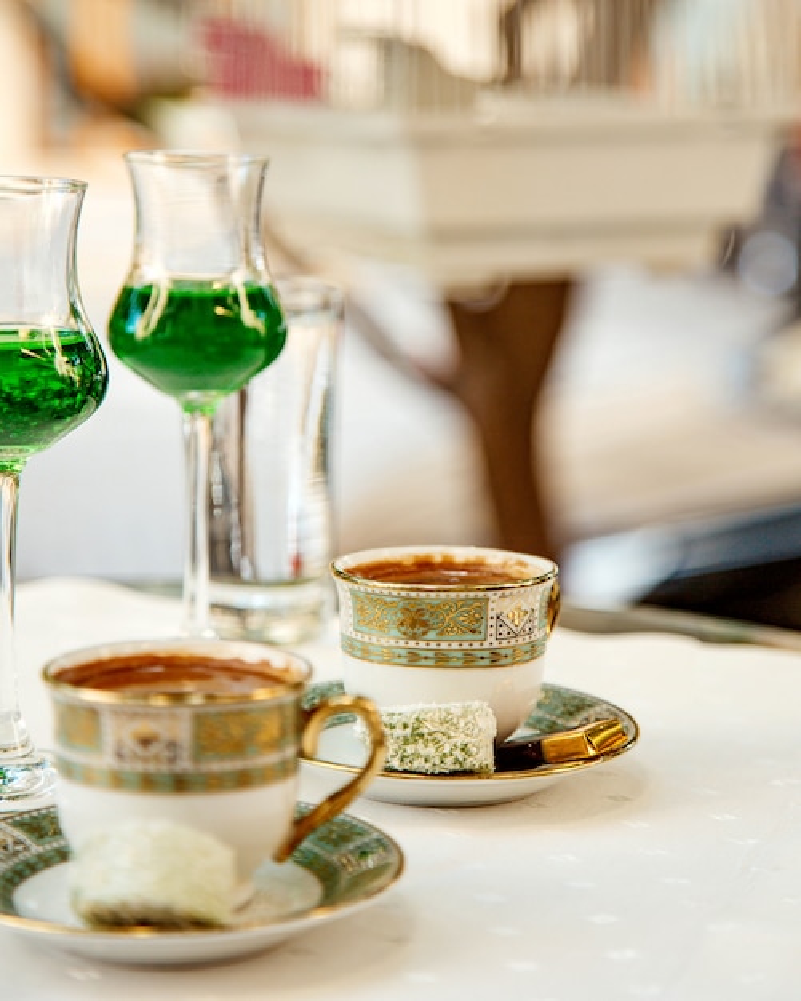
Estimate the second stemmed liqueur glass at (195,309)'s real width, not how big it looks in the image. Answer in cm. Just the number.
5.9
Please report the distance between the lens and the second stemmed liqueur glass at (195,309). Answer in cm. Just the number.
92.3
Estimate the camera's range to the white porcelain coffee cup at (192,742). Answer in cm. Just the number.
64.6
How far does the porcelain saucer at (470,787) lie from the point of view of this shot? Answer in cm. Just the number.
76.4
